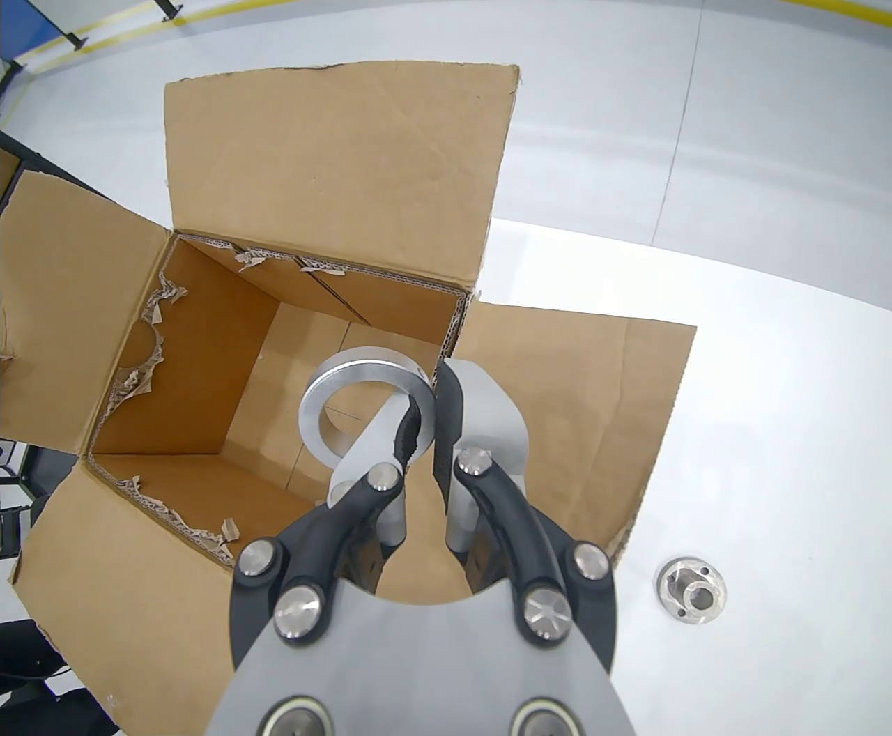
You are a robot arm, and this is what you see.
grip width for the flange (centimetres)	6.0
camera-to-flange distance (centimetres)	28.6
